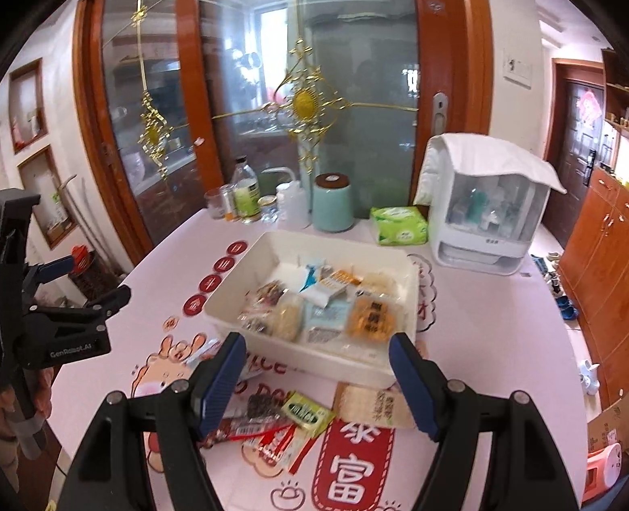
### At which pixel can you see a green sachet, and how far away, in centimeters?
307,413, 28.5 centimeters

### The spot at 444,160 is less than 91 centimeters from camera, true? Write 1 for yes and 0 for no.
1

### Roughly how much farther back than the spot at 467,406 is the red-and-white packet at pixel 276,441, in centimeters? Use a full sentence.
The distance from the camera to the red-and-white packet at pixel 276,441 minus the distance to the spot at 467,406 comes out to 19.9 centimeters.

### What's the camera's distance to the spot at 499,238, in centimeters? Use a full sentence.
The spot at 499,238 has a depth from the camera of 41.8 centimeters.

### quick q: the pale wrapped cake at pixel 377,404 under 13 centimeters from the cam? Write 1 for yes and 0 for no.
0

